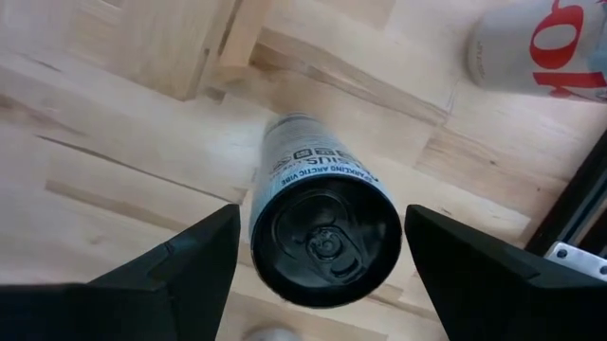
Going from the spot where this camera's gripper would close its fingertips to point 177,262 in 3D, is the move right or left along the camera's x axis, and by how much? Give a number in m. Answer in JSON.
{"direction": "left", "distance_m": 0.037}

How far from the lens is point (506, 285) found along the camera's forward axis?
0.062m

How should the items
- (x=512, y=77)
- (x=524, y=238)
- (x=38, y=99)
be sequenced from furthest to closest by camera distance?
(x=524, y=238) → (x=38, y=99) → (x=512, y=77)

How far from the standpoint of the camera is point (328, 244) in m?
0.111

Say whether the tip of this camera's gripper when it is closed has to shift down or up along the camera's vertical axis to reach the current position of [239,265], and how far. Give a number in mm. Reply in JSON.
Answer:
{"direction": "down", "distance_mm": 74}

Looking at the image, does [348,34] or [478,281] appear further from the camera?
[348,34]

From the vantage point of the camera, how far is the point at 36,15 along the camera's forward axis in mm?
214

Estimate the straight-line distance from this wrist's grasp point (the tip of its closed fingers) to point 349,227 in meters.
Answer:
0.007

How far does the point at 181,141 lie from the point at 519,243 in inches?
13.25

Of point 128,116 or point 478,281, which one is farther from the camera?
point 128,116

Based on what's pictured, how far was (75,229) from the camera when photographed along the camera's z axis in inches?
10.43

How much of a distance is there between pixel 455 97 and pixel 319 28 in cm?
12.7

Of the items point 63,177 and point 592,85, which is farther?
point 63,177

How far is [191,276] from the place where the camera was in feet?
0.221

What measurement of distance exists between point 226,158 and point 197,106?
4.7 cm

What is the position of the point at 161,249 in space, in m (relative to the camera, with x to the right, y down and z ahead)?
(-0.033, 0.019, 0.072)

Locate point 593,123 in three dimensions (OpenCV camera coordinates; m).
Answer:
(0.261, -0.040, 0.273)

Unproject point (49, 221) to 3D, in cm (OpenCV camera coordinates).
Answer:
(-21.5, 4.6, 26.1)

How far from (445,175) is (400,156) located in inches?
1.87

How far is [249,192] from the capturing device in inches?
10.56

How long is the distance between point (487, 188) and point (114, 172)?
329mm

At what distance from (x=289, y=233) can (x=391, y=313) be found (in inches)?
10.51

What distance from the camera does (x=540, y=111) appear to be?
0.872ft

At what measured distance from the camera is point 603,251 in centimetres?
29.5

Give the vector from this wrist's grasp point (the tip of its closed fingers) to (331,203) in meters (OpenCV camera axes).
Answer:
(0.000, -0.006, -0.001)

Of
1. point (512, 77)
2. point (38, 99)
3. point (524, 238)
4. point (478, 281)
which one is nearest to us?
point (478, 281)

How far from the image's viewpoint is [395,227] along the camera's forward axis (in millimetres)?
113
